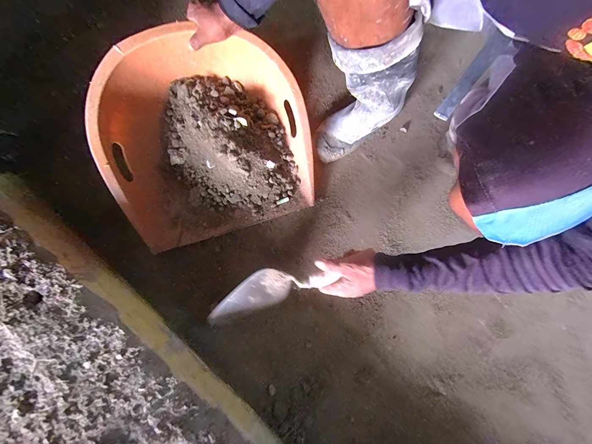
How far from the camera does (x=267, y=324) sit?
0.533 m

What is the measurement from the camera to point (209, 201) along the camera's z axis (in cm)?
57.4

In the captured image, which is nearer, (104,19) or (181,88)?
(181,88)

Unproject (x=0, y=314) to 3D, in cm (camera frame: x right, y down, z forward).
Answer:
(-47.6, 15.0, 40.8)

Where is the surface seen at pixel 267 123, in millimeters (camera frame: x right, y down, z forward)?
(-65, -227, 585)

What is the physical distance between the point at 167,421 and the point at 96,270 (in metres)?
0.305

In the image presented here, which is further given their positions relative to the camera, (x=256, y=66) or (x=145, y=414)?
(x=256, y=66)

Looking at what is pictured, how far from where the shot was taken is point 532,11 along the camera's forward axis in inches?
9.67

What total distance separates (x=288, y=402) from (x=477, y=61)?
2.163 feet

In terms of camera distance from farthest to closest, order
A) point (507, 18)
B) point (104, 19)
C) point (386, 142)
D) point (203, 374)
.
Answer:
point (104, 19) → point (386, 142) → point (203, 374) → point (507, 18)

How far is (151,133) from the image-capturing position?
1.892ft

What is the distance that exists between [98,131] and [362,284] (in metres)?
0.570

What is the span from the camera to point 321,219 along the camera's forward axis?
0.580 meters

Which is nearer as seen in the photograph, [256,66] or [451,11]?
[451,11]

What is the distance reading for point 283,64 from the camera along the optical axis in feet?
1.697

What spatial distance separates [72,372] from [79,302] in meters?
0.106

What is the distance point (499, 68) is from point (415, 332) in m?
0.475

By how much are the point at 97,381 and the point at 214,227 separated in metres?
0.323

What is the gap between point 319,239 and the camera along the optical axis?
22.54 inches

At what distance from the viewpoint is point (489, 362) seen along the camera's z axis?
1.694 feet

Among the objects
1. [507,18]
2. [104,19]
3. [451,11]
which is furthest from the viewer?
[104,19]

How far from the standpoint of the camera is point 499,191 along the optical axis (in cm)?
23.1

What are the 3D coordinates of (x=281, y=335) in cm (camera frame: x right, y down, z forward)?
(-3.0, 23.7, 53.0)
